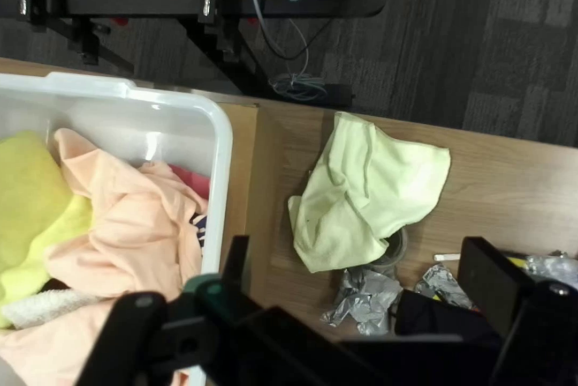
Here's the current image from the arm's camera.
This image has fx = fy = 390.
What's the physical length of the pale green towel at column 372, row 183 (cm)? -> It's 25.1cm long.
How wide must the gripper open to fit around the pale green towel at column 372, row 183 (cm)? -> I'd estimate 17.8cm.
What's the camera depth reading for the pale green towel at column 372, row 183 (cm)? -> I'd say 67.0cm.
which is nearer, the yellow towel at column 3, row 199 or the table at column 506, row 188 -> The yellow towel is in front.
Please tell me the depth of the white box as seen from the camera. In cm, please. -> It's 33.7cm away.
